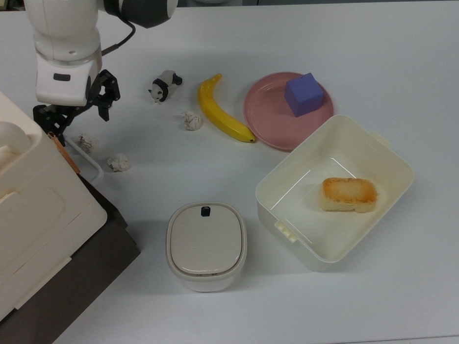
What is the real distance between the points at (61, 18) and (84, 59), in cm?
7.8
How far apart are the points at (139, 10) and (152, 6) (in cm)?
1.9
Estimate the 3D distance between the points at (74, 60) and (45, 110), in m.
0.130
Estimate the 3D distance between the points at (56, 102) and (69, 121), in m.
0.129
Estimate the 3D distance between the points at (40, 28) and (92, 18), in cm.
6.3
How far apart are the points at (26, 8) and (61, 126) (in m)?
0.230
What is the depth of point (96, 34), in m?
0.602
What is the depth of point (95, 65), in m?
0.622
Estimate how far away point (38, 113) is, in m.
0.677
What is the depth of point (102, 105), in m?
0.756
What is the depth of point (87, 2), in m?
0.535
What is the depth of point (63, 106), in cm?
68.9
